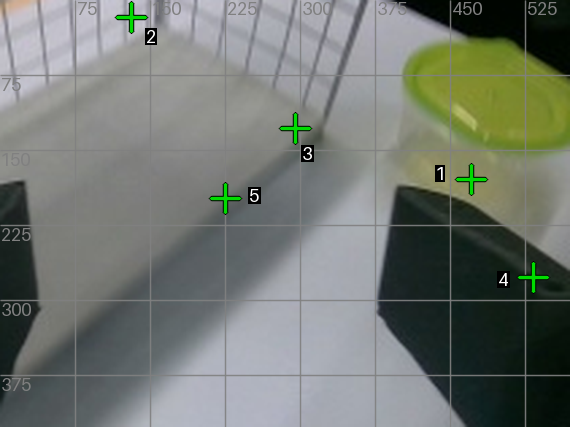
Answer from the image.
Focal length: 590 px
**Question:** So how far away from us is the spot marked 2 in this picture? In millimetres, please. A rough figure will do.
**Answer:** 463

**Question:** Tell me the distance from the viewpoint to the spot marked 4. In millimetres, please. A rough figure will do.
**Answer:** 81

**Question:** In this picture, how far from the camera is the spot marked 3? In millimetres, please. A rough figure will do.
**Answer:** 396

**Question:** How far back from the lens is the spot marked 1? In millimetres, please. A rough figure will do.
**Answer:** 400

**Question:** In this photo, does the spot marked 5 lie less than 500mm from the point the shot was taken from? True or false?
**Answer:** True.

